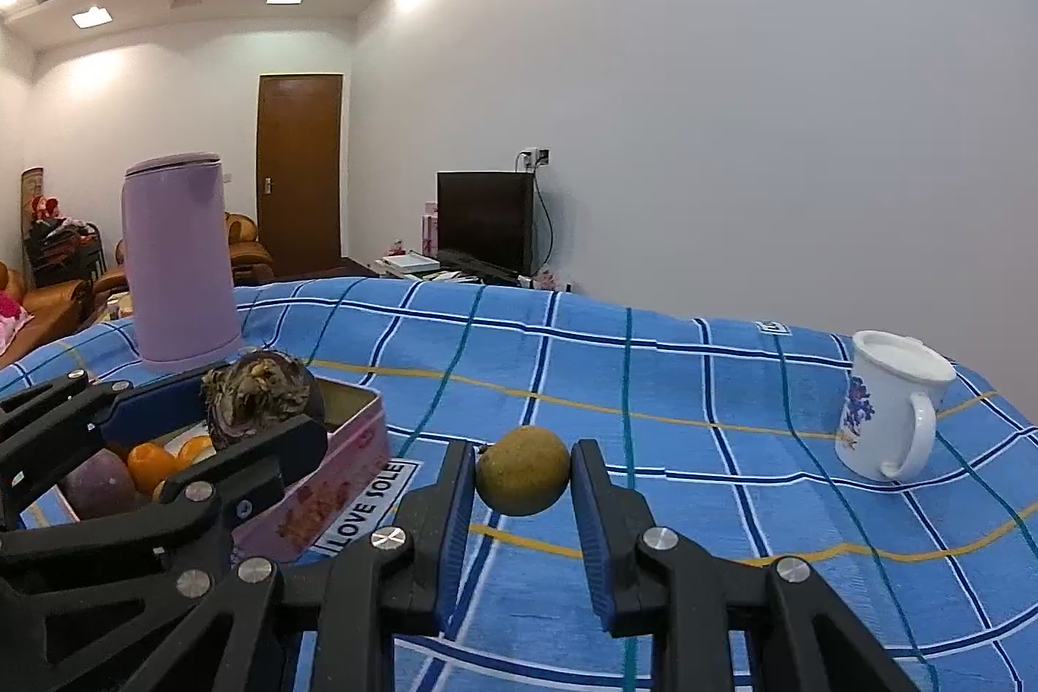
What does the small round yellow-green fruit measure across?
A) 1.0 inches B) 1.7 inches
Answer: A)
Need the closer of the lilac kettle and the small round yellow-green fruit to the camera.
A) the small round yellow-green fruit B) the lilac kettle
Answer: A)
